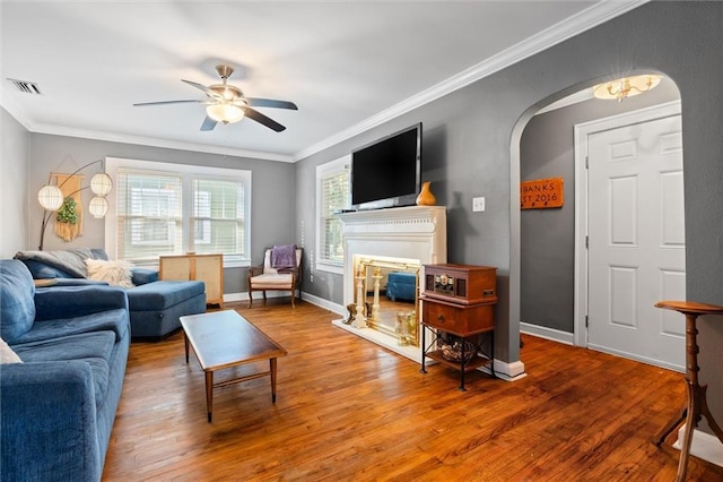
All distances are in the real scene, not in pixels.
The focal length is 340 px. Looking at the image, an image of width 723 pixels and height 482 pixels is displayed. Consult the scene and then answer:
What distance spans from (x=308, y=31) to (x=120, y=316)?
8.28 ft

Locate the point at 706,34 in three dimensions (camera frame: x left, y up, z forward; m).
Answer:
(-1.76, 1.05, 1.73)

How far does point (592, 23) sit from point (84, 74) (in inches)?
158

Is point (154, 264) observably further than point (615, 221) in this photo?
Yes

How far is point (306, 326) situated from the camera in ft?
13.7

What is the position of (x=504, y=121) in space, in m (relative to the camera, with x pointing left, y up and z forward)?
(-1.13, 0.95, 2.70)

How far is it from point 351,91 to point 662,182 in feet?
9.49

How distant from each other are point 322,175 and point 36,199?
373 cm

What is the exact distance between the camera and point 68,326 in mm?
2355

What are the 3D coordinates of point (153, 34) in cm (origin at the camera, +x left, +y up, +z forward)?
(147, 146, 240)

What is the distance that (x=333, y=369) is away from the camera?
2.85m

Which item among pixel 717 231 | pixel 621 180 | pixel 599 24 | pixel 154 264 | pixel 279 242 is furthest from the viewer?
pixel 279 242

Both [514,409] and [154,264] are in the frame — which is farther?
[154,264]

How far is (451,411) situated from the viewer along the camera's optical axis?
7.14 ft

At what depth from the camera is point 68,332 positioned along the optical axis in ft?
7.29

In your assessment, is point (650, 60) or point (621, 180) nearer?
point (650, 60)

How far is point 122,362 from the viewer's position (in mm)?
2402

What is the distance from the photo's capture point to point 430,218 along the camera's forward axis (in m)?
3.05

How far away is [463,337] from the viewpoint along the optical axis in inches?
99.6

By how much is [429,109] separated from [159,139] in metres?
4.06

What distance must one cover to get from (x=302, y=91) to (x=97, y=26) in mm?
1611

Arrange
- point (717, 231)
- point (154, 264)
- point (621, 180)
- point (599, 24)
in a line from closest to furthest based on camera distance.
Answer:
point (717, 231)
point (599, 24)
point (621, 180)
point (154, 264)

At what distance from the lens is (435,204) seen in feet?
10.6
